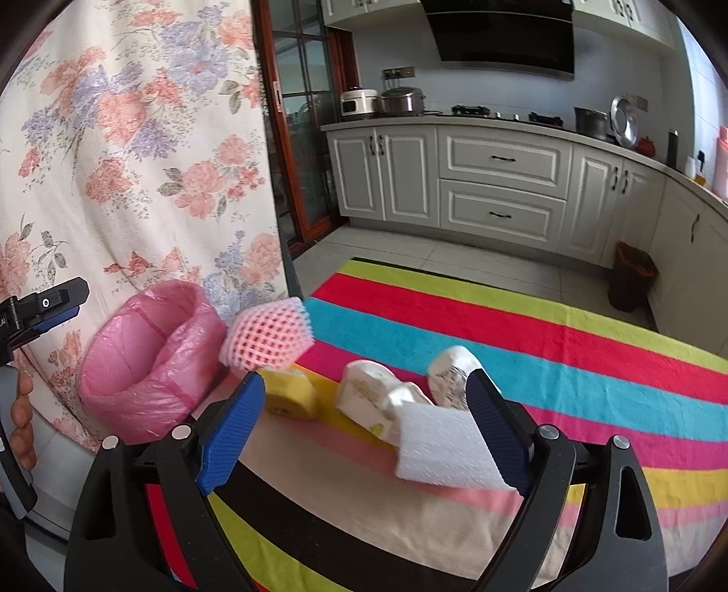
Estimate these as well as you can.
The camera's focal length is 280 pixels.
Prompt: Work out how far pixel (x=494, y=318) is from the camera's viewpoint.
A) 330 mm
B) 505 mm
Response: A

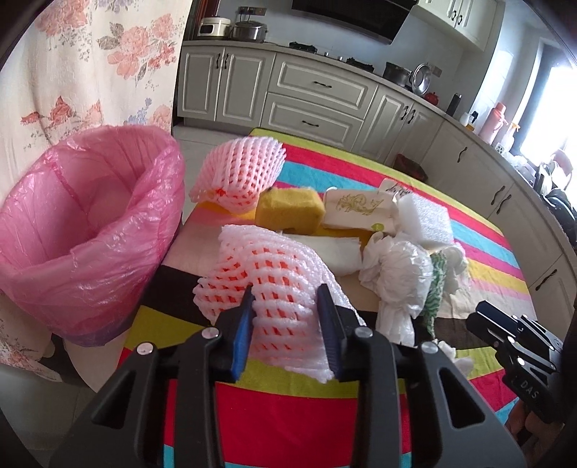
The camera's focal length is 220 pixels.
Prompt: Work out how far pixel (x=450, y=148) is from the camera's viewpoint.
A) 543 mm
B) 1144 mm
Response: B

